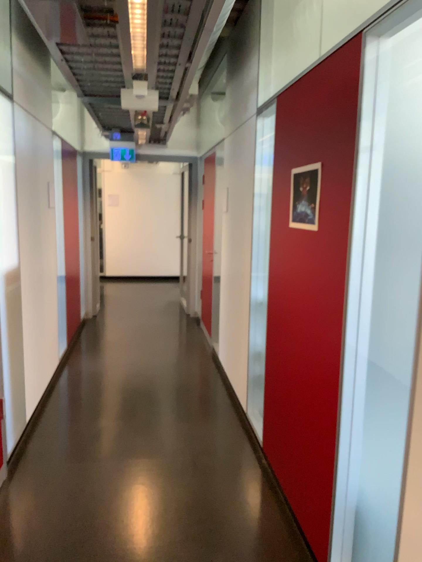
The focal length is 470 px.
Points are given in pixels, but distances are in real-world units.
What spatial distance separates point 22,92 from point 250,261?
6.00 ft

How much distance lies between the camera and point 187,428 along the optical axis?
3326 millimetres

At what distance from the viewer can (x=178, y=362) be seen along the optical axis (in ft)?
15.4

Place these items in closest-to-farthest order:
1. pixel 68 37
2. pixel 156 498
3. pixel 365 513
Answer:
pixel 365 513, pixel 68 37, pixel 156 498

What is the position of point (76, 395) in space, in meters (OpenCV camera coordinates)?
(-1.07, 0.97, 3.81)

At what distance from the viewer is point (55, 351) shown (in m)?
4.20

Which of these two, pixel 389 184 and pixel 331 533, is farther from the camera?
pixel 331 533

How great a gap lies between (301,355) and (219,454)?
115 centimetres

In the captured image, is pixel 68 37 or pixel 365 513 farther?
pixel 68 37

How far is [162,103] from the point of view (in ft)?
11.5

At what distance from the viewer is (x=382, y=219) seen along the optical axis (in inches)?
66.7

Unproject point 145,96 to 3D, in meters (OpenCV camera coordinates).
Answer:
(-0.45, -1.22, 3.24)

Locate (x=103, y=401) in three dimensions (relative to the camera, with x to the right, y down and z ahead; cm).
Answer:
(-84, 100, 371)

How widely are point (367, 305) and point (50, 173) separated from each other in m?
3.07

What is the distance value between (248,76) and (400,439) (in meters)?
2.49

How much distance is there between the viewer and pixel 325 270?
1.91 metres

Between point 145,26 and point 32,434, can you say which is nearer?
point 145,26

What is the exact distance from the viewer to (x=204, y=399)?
12.6ft

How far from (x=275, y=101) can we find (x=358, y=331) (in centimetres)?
162

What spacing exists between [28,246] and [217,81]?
8.11 ft

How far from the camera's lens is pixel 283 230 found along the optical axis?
2412 mm

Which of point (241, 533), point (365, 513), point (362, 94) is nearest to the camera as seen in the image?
point (362, 94)

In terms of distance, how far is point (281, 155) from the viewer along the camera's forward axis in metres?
2.44
